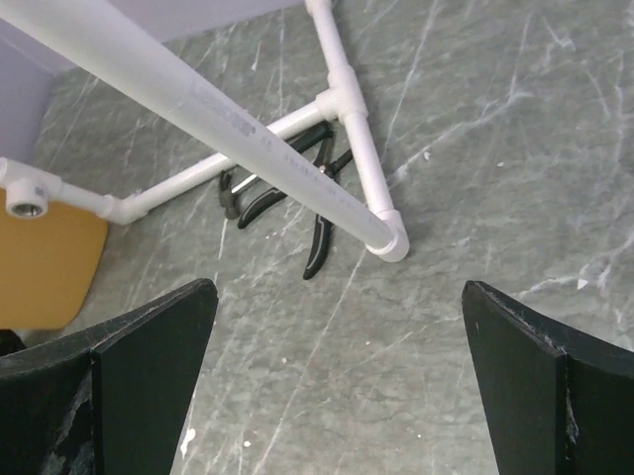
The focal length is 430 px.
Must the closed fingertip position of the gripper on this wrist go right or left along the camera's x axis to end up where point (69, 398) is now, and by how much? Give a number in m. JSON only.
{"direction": "left", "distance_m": 0.051}

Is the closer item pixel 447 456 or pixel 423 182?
pixel 447 456

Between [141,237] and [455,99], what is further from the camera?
[141,237]

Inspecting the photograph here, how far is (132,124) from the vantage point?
0.72 meters

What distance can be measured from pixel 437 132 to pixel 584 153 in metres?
0.14

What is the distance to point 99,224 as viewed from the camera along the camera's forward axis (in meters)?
0.67

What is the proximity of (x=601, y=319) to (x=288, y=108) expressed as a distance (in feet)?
1.39

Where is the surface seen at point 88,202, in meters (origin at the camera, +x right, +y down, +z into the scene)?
(-0.296, -0.046, 0.585)

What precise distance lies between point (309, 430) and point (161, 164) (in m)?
0.44

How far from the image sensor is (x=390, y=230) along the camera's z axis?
385 millimetres

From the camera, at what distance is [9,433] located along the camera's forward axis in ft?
0.22

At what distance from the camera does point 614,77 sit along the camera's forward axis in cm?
37.3

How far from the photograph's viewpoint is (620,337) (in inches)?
12.61

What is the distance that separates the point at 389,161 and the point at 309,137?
0.11 m

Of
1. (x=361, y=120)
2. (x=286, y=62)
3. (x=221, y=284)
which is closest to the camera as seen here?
(x=361, y=120)

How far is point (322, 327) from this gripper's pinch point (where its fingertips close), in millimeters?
314

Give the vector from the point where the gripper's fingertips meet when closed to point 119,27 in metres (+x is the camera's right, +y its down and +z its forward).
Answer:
(-0.079, -0.094, 0.012)

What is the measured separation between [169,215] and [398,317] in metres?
0.36

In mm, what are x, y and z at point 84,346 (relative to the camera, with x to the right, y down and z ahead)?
(-47, 22, 91)

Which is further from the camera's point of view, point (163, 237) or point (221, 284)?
point (163, 237)

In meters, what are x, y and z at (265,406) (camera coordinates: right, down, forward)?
(-0.053, 0.179, 0.462)

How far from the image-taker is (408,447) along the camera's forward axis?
379 millimetres

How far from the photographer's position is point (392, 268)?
0.43 meters

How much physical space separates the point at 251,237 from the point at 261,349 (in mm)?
136

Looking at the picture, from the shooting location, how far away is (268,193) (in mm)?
527

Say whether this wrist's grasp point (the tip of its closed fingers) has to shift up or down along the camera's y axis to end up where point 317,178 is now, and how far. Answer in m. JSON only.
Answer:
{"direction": "up", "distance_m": 0.056}

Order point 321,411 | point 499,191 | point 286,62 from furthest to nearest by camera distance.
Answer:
point 286,62 > point 321,411 > point 499,191
